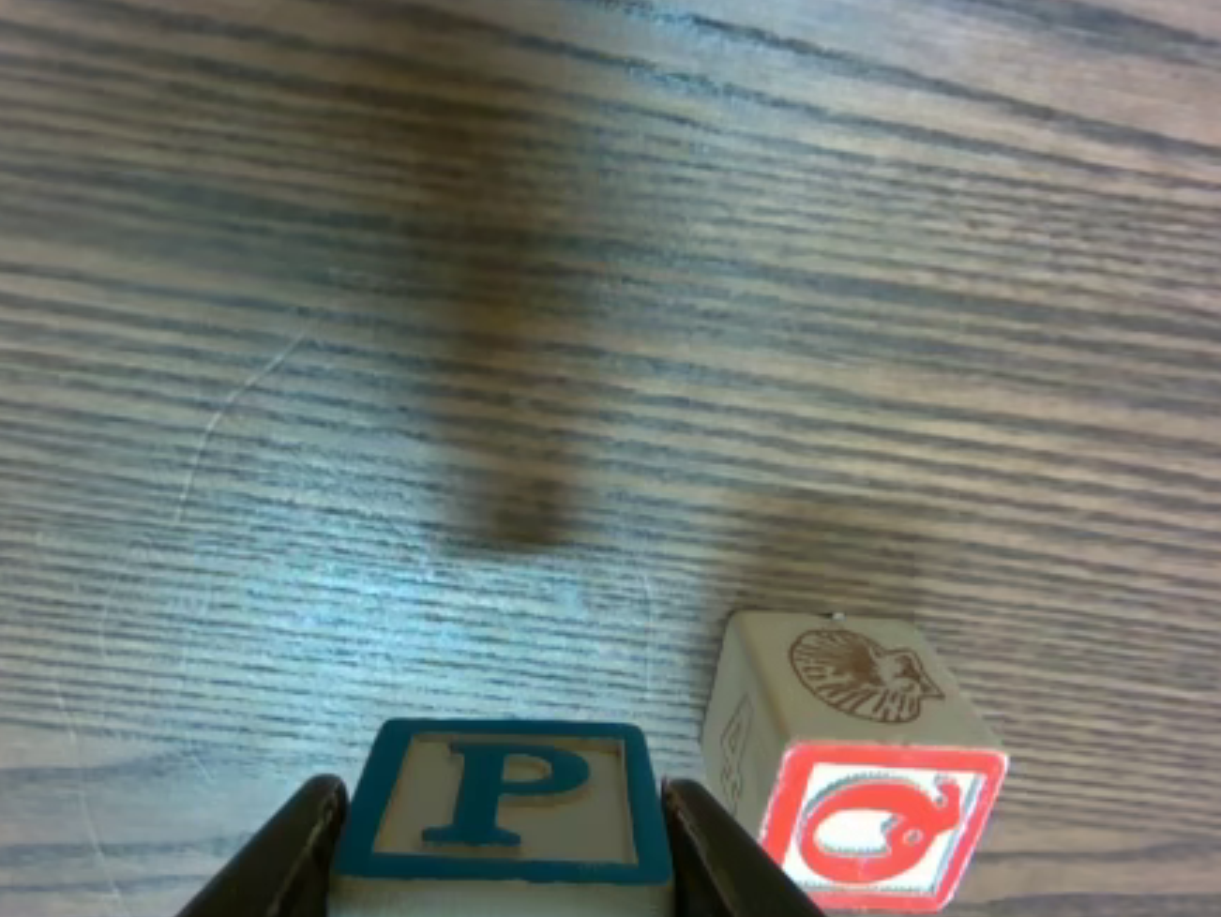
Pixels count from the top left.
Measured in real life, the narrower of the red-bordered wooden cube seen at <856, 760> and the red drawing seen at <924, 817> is the red drawing.
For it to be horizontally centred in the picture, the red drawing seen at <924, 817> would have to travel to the left.
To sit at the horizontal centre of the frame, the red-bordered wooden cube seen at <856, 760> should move left.
